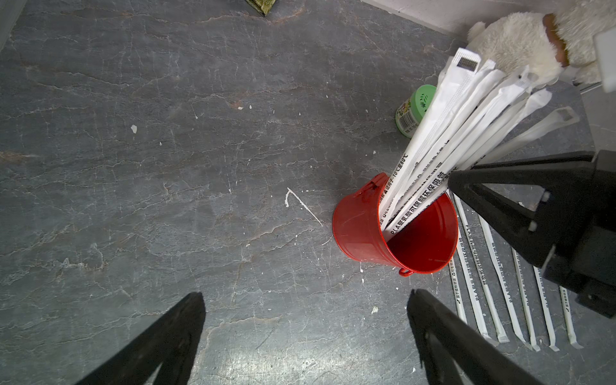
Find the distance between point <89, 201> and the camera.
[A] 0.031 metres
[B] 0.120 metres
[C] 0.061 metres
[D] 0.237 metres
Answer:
[D]
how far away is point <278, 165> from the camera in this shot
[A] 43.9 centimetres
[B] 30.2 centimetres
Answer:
[B]
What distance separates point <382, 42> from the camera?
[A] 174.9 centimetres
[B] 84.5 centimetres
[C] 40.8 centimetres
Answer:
[C]
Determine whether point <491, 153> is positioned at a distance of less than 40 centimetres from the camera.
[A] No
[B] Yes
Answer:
[B]
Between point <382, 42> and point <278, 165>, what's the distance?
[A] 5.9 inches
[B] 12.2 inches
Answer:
[B]
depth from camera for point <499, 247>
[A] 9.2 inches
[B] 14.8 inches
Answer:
[B]
